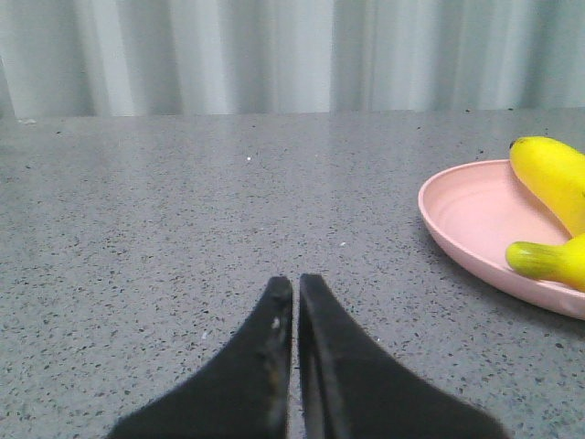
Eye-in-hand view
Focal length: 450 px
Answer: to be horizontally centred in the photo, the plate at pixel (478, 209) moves left.
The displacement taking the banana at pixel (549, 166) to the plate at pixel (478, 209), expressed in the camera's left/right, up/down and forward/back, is 3.9 centimetres left, 3.1 centimetres down and 2.8 centimetres forward.
